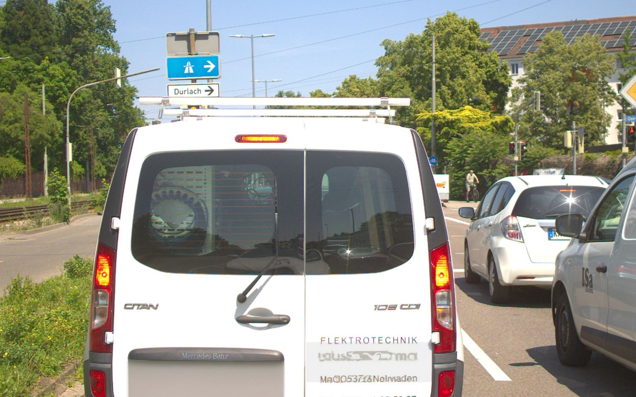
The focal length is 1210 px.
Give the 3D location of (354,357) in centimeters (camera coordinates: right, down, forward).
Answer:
(16, 69, 525)

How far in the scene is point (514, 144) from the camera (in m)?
70.0

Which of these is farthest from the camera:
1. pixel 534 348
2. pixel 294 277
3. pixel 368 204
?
pixel 534 348

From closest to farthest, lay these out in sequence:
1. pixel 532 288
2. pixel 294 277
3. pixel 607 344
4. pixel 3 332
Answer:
pixel 294 277
pixel 607 344
pixel 3 332
pixel 532 288

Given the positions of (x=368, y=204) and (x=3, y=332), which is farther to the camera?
(x=3, y=332)

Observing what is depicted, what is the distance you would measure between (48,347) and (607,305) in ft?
13.2

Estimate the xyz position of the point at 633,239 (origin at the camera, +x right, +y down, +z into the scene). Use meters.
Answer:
(2.07, 0.27, 7.91)

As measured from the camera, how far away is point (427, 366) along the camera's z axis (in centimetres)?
532

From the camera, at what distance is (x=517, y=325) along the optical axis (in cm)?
1245

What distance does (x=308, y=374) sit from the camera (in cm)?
523

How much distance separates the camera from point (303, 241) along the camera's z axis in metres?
5.26

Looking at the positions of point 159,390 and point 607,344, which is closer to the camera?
point 159,390

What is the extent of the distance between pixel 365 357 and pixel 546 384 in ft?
13.4

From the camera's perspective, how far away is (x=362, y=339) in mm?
5249

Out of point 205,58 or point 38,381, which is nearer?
point 38,381

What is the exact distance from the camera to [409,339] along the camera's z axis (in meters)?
5.30

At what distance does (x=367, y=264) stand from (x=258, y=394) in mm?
810

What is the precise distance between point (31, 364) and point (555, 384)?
12.3 ft

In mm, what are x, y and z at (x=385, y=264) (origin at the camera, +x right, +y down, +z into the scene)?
(310, 301, 5539)

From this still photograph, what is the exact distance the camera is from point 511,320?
504 inches

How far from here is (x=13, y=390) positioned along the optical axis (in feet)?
24.1

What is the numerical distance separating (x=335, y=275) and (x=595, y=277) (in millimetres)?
4073

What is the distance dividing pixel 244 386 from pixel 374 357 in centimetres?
58
